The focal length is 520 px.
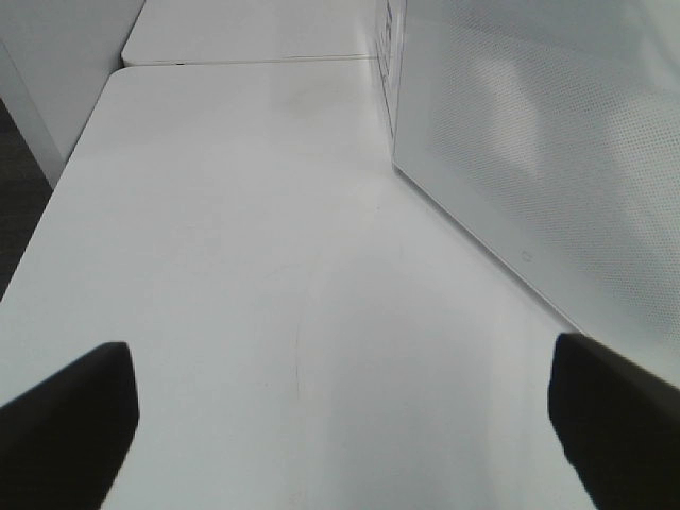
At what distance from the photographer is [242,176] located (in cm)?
55.0

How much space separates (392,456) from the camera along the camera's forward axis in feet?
1.148

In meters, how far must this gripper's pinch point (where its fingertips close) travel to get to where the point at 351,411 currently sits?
0.268

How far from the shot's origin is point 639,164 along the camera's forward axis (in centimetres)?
30.5

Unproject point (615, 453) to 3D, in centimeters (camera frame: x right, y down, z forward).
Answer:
(5.1, 4.1, 9.7)

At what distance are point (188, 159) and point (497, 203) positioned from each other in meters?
0.330

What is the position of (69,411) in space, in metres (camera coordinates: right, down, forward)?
(-0.047, 0.032, 0.093)

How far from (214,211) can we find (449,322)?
249mm

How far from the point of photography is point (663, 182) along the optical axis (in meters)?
0.297

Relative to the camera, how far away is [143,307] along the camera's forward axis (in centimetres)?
43.8

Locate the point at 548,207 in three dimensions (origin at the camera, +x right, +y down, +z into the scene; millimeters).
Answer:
(152, -17, 381)

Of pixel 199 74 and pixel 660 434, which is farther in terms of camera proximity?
pixel 199 74

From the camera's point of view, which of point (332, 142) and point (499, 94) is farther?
point (332, 142)

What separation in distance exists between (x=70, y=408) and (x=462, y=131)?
0.384 m

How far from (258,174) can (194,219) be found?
0.085 metres

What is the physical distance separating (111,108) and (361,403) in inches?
18.84

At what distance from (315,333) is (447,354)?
4.10 inches

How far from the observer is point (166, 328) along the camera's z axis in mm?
423

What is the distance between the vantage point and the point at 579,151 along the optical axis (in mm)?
338

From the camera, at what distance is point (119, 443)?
112mm

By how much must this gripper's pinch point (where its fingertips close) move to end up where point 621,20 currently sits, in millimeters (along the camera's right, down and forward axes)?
(150, -143, 159)

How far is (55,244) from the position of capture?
1.602ft

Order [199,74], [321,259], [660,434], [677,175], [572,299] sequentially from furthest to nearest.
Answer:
[199,74]
[321,259]
[572,299]
[677,175]
[660,434]

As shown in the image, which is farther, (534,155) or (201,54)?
(201,54)

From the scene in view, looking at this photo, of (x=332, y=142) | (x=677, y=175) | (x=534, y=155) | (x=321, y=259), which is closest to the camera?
(x=677, y=175)

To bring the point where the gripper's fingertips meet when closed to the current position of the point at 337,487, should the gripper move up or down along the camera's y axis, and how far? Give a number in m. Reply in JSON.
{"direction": "down", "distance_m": 0.131}

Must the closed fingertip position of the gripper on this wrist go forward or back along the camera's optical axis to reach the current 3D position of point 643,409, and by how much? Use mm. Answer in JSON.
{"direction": "back", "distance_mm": 32}
